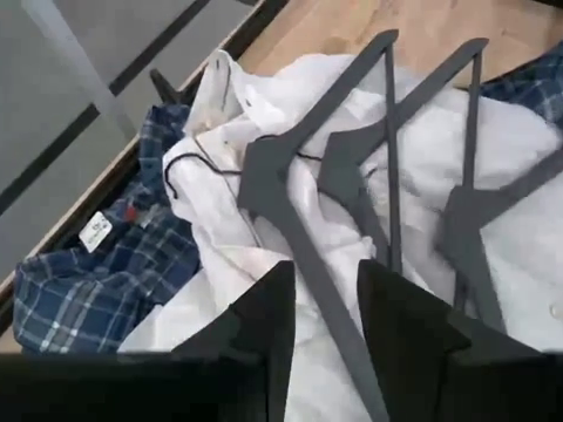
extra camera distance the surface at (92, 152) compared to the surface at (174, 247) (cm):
110
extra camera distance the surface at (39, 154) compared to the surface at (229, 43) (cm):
99
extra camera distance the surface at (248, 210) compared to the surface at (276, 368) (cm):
31
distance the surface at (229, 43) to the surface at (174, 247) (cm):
32
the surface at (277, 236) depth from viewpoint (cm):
35
